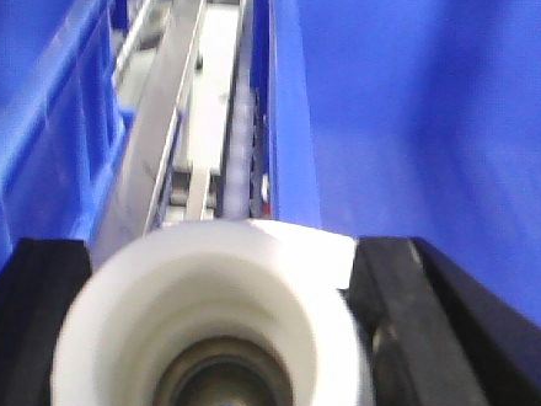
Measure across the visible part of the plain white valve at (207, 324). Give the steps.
Actual span ≈ 4.2 cm
Opposite edges: (64, 324), (355, 324)
Apparent span = 355 - 64 = 291 px
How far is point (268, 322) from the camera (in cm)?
9.8
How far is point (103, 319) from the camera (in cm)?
9.0
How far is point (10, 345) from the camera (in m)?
0.08
